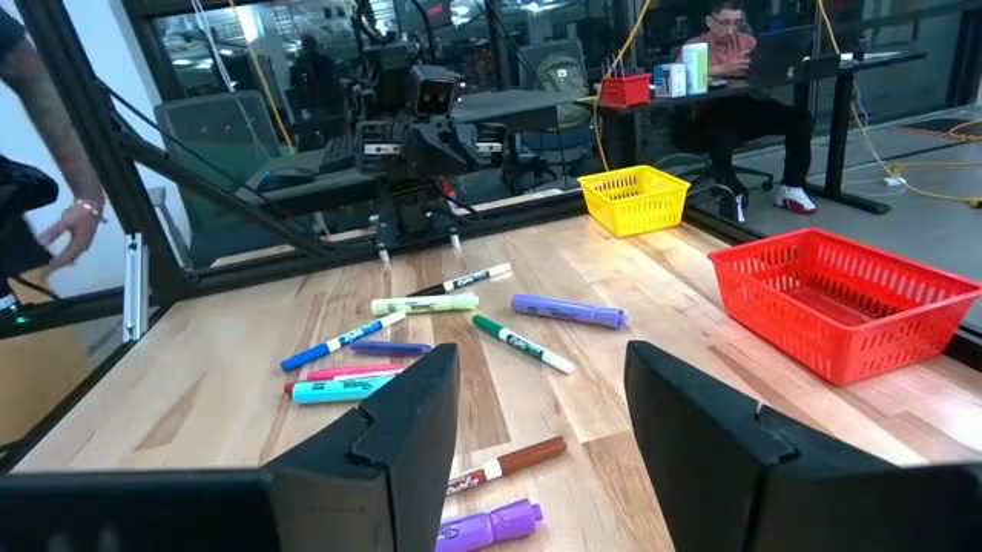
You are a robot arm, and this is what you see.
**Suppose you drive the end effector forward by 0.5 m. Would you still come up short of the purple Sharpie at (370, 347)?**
No.

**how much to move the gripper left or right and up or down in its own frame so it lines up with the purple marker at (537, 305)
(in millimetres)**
Right 29 mm / down 150 mm.

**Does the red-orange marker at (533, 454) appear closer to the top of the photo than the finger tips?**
No.

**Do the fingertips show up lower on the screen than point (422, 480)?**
No.

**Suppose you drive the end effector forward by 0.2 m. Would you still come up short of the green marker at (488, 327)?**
Yes.

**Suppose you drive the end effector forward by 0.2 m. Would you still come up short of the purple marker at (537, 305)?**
Yes.

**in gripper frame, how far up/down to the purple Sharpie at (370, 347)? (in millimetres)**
Down 183 mm.

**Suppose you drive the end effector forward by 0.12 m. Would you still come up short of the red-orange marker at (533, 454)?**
Yes.

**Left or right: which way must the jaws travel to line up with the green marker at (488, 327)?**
Left.

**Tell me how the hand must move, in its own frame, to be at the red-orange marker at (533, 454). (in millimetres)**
Right 12 mm / down 171 mm / forward 172 mm.

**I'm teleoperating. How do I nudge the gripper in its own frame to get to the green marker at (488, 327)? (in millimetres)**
Left 21 mm / down 164 mm / forward 346 mm.

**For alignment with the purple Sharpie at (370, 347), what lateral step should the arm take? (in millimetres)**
Left 138 mm.

